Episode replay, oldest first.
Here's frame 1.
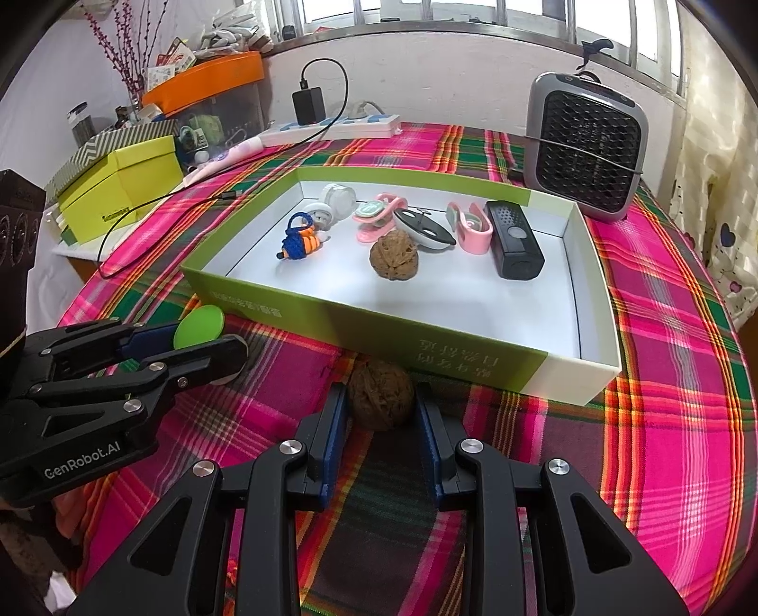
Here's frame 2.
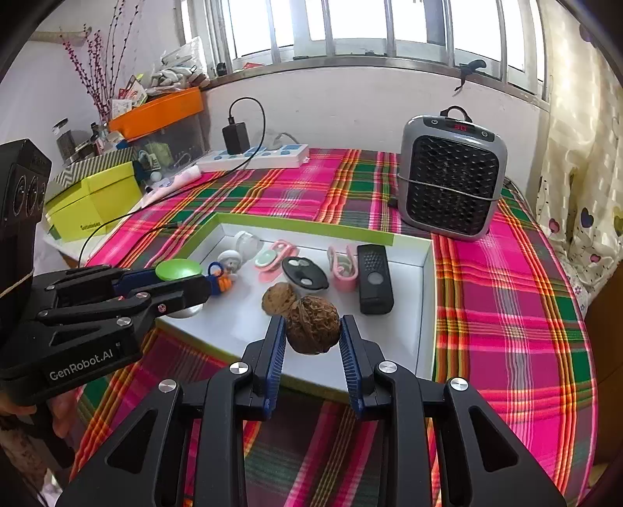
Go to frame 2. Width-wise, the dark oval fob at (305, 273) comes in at 1.9 inches.
